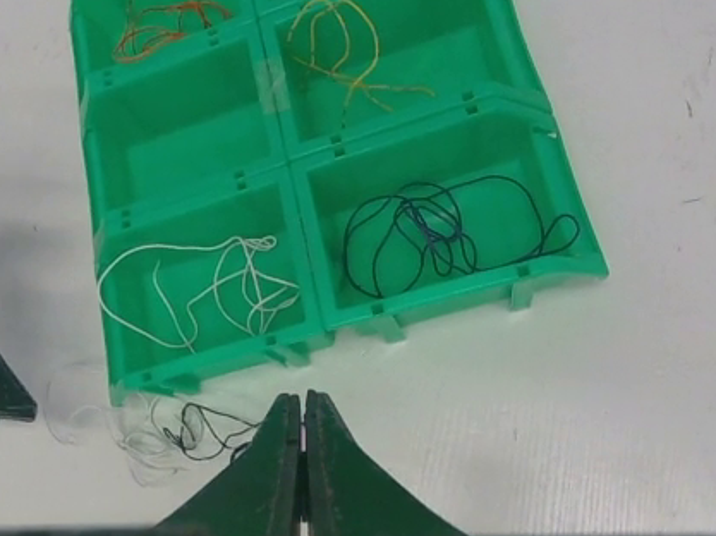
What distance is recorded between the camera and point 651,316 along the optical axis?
1.479 feet

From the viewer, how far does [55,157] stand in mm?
601

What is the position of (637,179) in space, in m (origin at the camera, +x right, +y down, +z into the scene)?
(0.192, -0.060, 0.482)

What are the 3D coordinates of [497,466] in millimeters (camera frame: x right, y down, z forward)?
(92, 131, 440)

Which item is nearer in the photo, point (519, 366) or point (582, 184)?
point (519, 366)

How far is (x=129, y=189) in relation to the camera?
56.2 cm

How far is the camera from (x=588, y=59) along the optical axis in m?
0.520

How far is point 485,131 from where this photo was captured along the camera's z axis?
45.9cm

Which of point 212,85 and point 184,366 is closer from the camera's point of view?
point 184,366

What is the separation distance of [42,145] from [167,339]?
0.243m

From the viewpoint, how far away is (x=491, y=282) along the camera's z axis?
404 mm

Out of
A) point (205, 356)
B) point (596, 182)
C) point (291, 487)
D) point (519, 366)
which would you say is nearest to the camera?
point (291, 487)

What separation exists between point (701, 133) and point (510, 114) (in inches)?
5.63

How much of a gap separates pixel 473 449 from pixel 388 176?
197 mm

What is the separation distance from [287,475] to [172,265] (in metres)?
0.457

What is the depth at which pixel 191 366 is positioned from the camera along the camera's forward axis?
429 millimetres

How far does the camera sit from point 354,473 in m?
0.095

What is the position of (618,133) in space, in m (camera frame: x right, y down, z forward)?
(0.184, -0.094, 0.496)

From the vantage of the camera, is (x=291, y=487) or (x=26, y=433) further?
(x=26, y=433)

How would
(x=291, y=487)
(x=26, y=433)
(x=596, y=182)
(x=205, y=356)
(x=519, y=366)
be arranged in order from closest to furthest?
1. (x=291, y=487)
2. (x=205, y=356)
3. (x=519, y=366)
4. (x=596, y=182)
5. (x=26, y=433)

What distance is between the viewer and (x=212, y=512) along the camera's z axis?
0.080m

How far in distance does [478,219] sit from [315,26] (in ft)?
0.606

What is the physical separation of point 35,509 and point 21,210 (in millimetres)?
265
